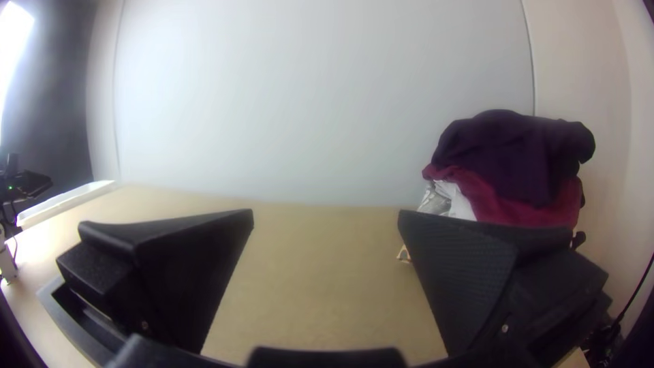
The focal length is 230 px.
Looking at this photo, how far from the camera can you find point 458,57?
1.813ft

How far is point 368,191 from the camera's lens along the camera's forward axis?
26.44 inches

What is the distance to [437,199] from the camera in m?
0.343

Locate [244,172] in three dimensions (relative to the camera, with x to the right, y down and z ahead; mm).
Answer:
(-271, 54, 734)

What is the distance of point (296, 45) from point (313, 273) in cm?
59.0

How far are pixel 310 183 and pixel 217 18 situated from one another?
2.155 feet

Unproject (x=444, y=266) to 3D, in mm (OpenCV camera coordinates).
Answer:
(40, 38, 67)

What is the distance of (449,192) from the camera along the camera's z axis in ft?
1.108

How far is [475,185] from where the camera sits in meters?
0.251

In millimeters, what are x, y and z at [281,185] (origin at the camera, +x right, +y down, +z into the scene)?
(-145, 89, 716)

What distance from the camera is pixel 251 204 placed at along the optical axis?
58.9cm

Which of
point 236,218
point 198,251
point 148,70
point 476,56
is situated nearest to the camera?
point 198,251

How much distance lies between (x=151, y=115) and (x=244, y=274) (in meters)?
0.874

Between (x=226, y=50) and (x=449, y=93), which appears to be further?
(x=226, y=50)

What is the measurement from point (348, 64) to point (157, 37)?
84.6 centimetres

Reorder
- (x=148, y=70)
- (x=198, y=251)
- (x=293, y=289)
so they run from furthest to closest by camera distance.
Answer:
(x=148, y=70) > (x=293, y=289) > (x=198, y=251)

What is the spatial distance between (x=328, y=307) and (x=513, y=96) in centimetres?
75.1

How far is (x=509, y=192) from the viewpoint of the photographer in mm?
198

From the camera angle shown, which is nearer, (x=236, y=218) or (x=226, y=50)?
(x=236, y=218)

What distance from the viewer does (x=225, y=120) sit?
28.15 inches

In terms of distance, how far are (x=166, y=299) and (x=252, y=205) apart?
0.570 metres

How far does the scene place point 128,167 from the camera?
35.29 inches

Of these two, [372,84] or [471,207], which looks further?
[372,84]
